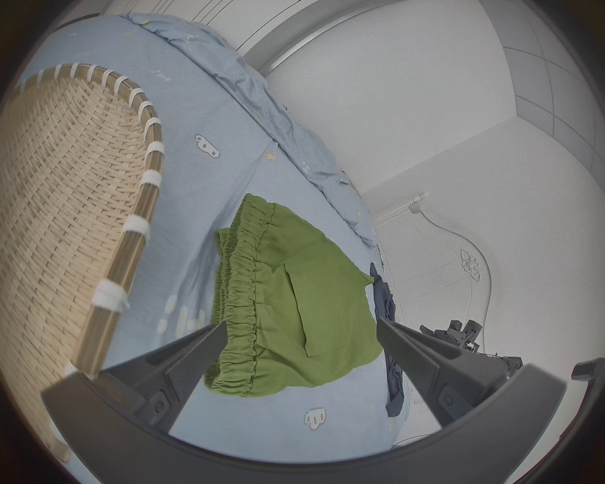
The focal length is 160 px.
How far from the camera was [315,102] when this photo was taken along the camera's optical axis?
111.0cm

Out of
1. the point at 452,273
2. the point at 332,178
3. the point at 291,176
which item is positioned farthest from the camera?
the point at 452,273

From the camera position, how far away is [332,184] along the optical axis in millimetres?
630

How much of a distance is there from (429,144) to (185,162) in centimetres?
204.6

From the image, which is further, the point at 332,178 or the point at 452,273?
the point at 452,273

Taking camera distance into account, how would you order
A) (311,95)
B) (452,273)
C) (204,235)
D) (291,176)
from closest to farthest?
(204,235) < (291,176) < (452,273) < (311,95)

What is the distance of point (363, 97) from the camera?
1.043 m

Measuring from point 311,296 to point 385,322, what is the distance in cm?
13.4

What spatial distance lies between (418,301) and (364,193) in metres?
1.311

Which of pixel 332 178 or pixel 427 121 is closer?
pixel 332 178

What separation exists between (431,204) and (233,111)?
1438 millimetres

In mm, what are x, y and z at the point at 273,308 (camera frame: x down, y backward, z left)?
(66, -158, 28)

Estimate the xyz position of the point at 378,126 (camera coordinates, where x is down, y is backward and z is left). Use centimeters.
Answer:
(-106.3, -122.2, -70.3)

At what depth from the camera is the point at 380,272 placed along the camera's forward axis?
934 millimetres

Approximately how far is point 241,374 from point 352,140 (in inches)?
67.45

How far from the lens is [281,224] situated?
0.603 feet

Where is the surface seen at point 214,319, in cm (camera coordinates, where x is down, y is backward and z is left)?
(7.3, -13.4, 8.3)

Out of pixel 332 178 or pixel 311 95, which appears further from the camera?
pixel 311 95

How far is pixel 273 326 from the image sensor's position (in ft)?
0.449

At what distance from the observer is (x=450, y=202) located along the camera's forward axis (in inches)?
38.50

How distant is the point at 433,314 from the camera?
0.735m

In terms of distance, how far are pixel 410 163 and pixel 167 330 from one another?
208.4 cm

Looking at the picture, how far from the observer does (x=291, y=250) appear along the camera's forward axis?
0.212m
